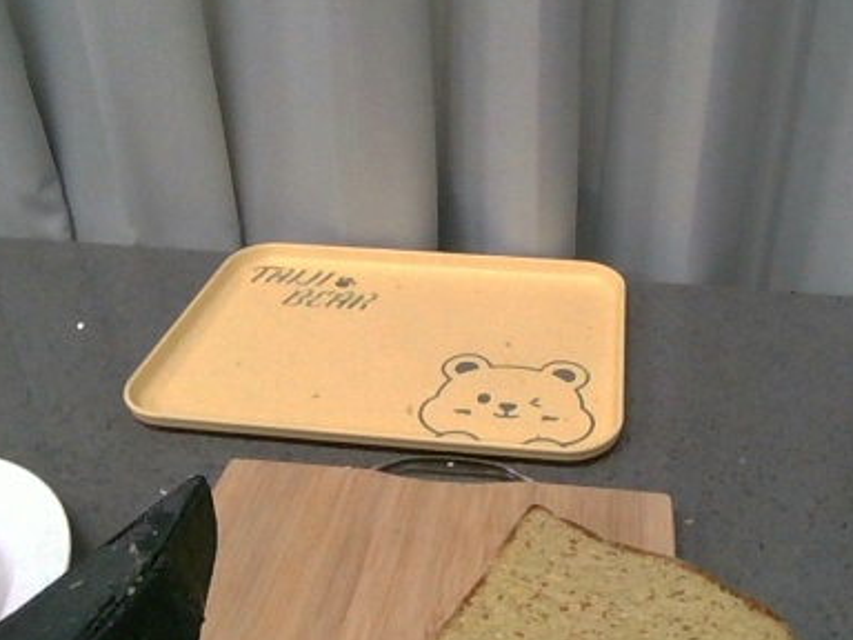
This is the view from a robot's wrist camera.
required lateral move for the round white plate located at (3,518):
left
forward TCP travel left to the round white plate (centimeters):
25.1
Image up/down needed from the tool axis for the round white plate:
down
